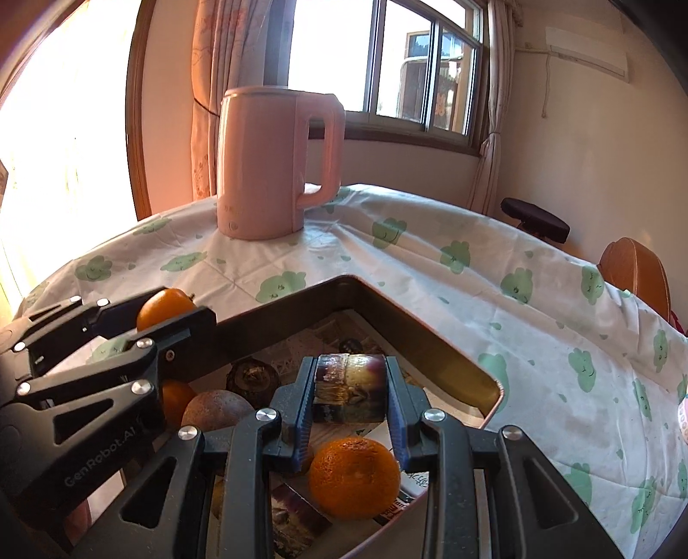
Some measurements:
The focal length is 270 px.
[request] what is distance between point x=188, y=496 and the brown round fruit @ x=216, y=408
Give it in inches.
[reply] About 2.6 in apart.
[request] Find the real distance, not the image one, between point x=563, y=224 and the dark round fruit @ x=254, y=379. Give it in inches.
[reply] Looks like 86.3 in.
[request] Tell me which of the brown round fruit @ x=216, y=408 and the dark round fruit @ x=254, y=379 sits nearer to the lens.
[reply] The brown round fruit is closer to the camera.
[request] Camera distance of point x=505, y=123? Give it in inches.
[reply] The camera is 64.7 in from point x=505, y=123.
